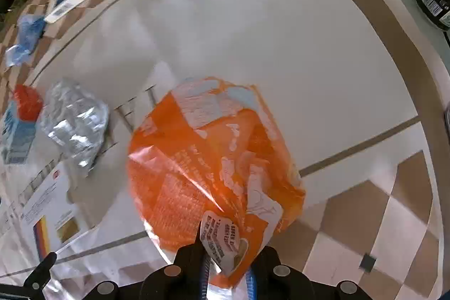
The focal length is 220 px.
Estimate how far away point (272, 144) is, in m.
0.095
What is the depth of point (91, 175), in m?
0.152
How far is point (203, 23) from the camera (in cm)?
12.8
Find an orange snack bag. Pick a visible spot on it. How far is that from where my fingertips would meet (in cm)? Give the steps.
Where the fingertips would meet: pixel (228, 232), depth ~ 12.9 cm
Orange snack bag: pixel (214, 161), depth ~ 8.9 cm
Forward = object depth - fingertip depth = 8.9 - 12.9 = -4.0 cm
Right of the fingertips ~ -0.6 cm
Down from the fingertips ~ -4.1 cm
Total distance = sqrt(forward**2 + right**2 + down**2) = sqrt((-4.0)**2 + (-0.6)**2 + (-4.1)**2) = 5.8 cm
